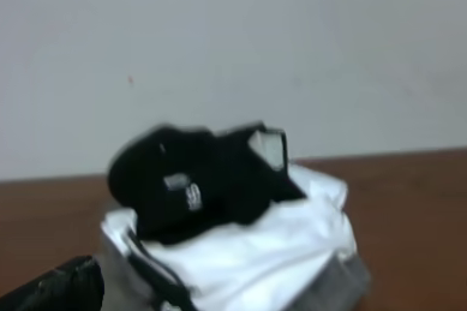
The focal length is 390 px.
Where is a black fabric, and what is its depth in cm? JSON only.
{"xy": [221, 173], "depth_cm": 37.0}
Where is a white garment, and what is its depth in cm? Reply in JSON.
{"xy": [245, 267], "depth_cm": 34.9}
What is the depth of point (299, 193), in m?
0.419
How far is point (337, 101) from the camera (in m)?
0.685
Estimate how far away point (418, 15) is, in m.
0.633
